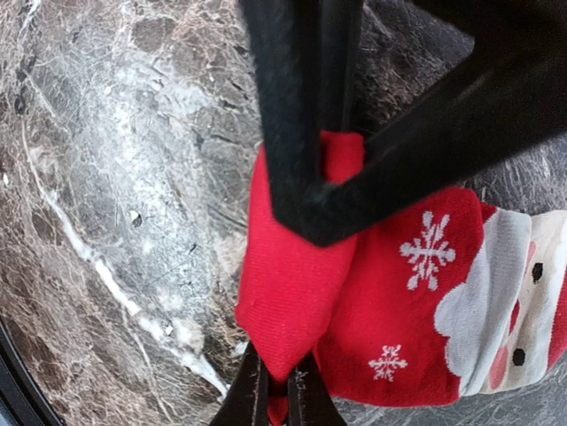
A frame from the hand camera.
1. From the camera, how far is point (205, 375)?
100 millimetres.
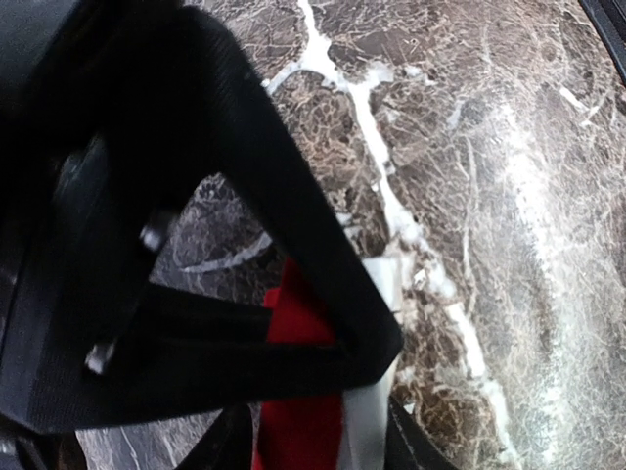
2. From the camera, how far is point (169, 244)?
134 millimetres.
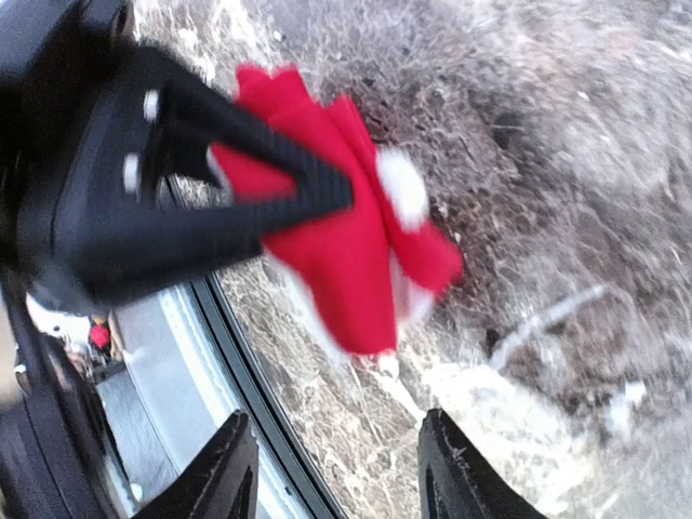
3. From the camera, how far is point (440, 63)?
94 millimetres.
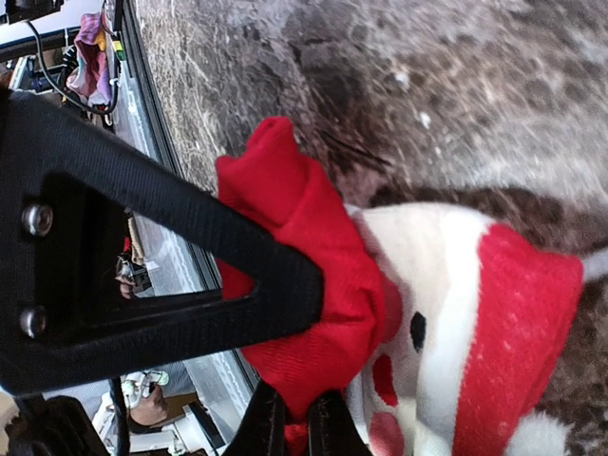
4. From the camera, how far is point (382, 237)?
67 millimetres.
